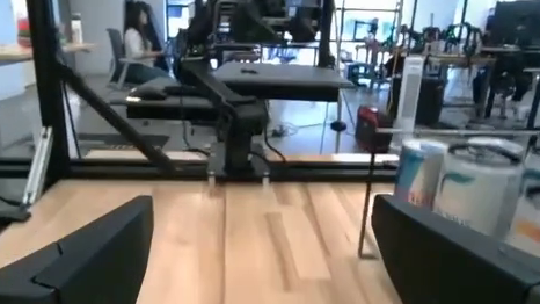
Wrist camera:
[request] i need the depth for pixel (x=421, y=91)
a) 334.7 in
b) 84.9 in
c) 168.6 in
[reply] c
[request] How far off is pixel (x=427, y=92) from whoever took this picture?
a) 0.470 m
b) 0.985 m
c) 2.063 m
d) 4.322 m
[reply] d
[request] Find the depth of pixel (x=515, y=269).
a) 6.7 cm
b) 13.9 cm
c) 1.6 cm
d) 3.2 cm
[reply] a
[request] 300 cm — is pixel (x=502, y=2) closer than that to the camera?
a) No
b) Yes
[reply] a
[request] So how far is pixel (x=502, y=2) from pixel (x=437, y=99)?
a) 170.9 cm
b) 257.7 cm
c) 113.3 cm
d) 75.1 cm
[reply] c
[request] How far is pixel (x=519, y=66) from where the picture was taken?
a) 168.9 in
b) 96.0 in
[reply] a
